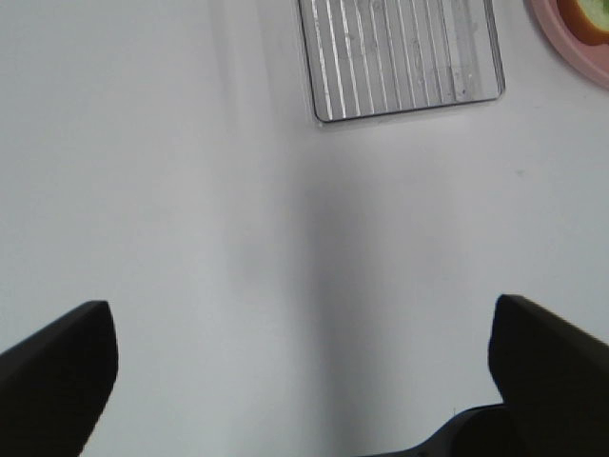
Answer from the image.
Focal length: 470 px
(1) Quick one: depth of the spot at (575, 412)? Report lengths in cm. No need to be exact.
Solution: 9 cm
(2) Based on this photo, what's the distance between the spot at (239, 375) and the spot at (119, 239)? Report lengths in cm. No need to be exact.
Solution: 14 cm
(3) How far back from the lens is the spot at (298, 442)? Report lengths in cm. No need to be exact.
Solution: 35 cm
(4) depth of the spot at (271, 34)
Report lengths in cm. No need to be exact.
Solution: 37 cm
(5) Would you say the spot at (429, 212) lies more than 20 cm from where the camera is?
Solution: yes
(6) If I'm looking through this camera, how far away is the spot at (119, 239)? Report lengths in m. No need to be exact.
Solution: 0.36 m
